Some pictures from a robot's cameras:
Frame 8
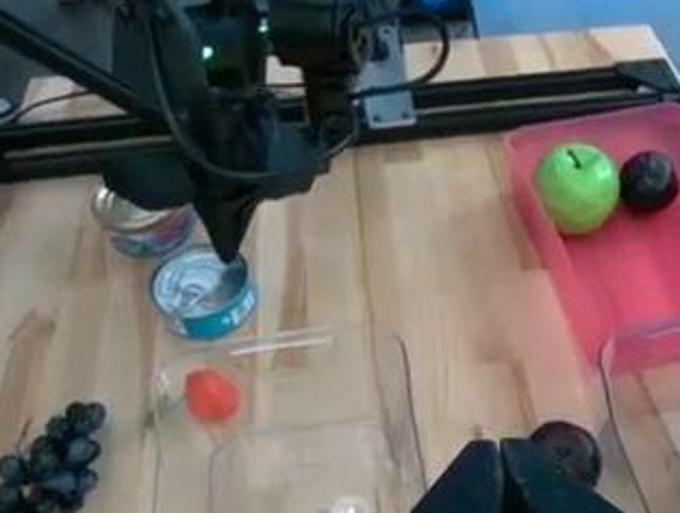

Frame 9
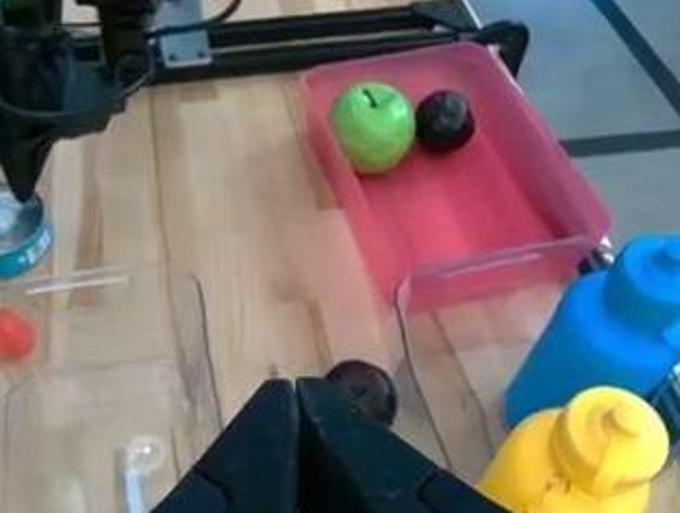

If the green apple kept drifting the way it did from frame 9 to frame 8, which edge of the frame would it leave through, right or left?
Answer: right
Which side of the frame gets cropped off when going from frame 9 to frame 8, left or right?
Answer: right
